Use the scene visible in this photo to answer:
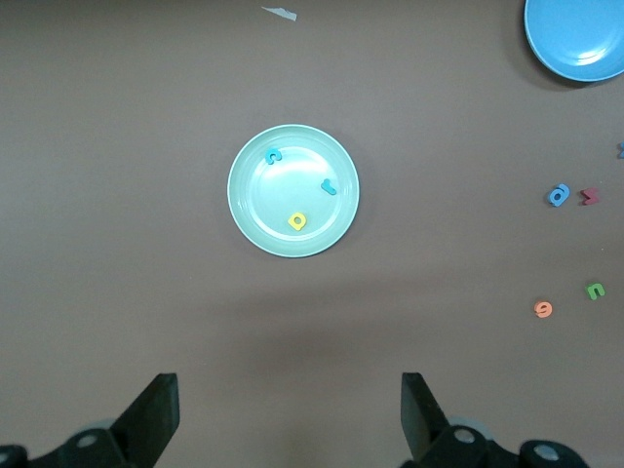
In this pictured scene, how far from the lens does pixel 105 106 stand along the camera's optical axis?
0.576 metres

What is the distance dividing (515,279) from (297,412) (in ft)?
1.364

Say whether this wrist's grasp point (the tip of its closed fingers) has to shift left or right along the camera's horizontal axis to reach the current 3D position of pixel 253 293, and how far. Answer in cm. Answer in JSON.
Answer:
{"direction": "left", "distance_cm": 8.9}

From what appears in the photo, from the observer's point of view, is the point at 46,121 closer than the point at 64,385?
Yes

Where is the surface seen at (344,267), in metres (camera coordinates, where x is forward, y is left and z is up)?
(0.601, -0.047, -0.047)

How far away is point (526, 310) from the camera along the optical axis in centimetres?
61.0

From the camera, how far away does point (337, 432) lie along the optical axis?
0.626 m

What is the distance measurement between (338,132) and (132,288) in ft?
1.346

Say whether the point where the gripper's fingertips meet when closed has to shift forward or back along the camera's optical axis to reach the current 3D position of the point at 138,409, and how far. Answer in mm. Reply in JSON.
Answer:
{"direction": "back", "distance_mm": 44}

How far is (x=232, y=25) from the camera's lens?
56.6cm

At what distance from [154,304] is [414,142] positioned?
0.485 m

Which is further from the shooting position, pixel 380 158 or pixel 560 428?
pixel 560 428

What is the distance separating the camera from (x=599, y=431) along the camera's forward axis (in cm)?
62.9

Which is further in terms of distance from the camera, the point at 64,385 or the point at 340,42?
the point at 64,385

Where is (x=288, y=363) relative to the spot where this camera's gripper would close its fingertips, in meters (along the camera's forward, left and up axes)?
(0.450, 0.034, -0.141)

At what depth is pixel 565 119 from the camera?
58.1 cm

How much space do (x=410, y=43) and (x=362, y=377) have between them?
0.531 metres

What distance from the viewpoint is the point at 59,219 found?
23.29 inches

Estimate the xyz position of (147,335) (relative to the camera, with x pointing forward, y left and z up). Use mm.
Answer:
(610, 271, -158)

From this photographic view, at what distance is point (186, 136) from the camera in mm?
581

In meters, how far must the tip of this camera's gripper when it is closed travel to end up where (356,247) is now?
0.443

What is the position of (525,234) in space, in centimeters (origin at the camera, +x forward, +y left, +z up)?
(59.8, -33.4, 0.6)

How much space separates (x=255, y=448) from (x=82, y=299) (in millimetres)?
376

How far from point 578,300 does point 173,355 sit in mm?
666

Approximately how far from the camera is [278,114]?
1.898ft
